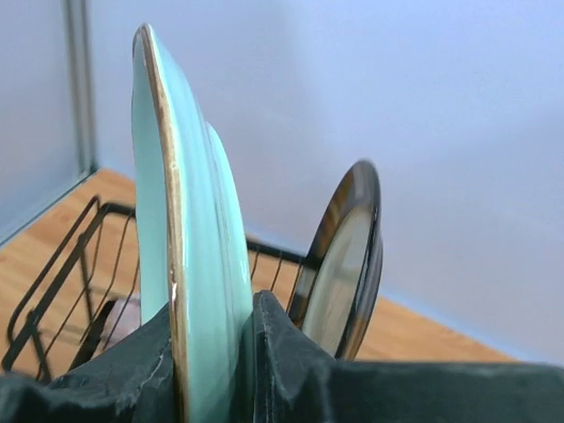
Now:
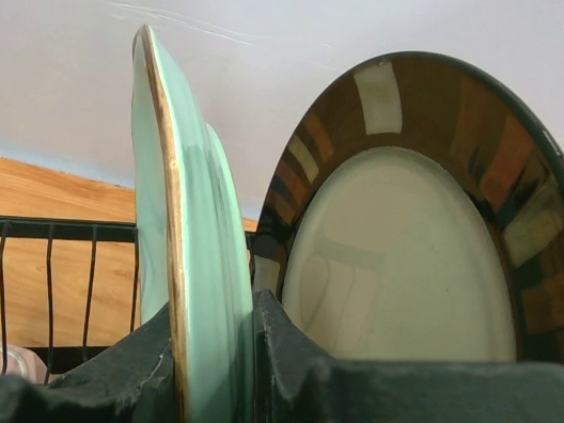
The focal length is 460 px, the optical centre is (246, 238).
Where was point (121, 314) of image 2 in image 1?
hidden
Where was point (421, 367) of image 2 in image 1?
on the gripper
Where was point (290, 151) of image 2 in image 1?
[328, 205]
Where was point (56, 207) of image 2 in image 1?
hidden
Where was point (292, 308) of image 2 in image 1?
[314, 295]
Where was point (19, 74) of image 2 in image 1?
hidden
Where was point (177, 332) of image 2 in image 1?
on the gripper
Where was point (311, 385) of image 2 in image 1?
on the gripper
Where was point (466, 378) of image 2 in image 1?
on the gripper
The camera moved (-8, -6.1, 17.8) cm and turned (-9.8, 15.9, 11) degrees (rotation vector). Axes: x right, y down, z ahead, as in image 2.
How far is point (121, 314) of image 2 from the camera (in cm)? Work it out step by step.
In image 1: hidden, so can't triangulate
Depth ≈ 50.0 cm
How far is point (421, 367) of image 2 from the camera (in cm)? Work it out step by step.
In image 1: it moves with the camera, so can't triangulate
Depth ≈ 3.5 cm
